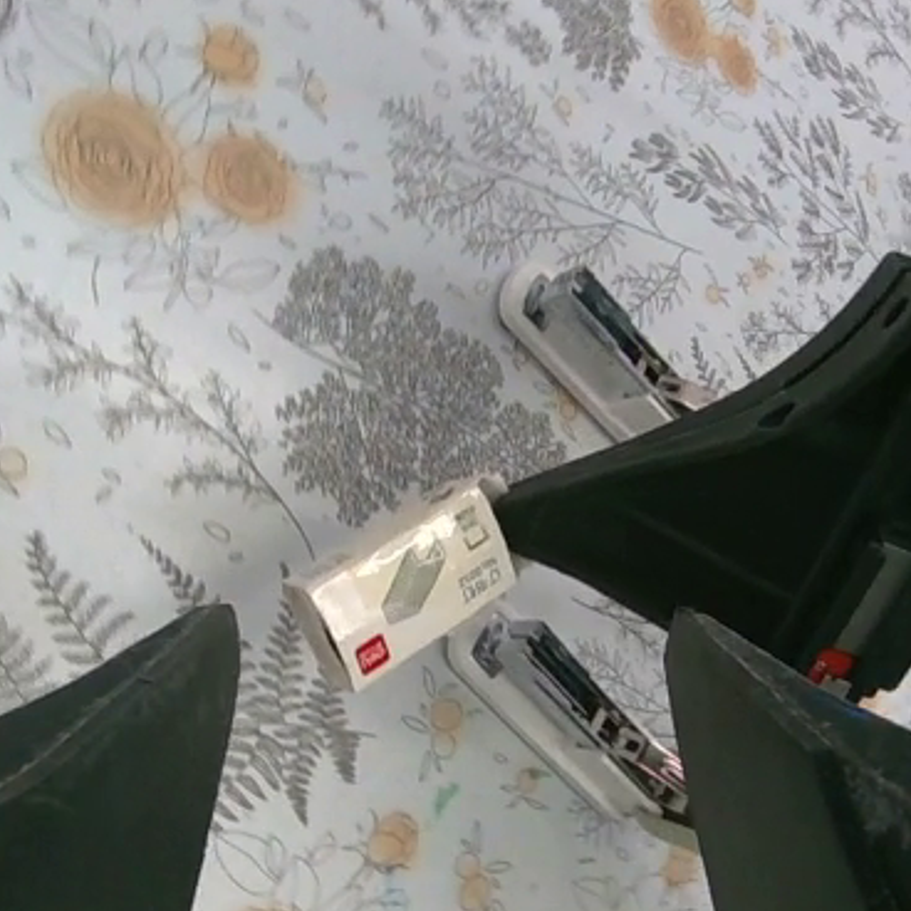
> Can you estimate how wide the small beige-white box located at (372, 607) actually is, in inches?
The real width of the small beige-white box located at (372, 607) is roughly 1.2 in.
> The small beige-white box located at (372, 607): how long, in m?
Judging from the image, the small beige-white box located at (372, 607) is about 0.055 m long.
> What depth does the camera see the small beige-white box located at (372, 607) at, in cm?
The small beige-white box located at (372, 607) has a depth from the camera of 23.1 cm.
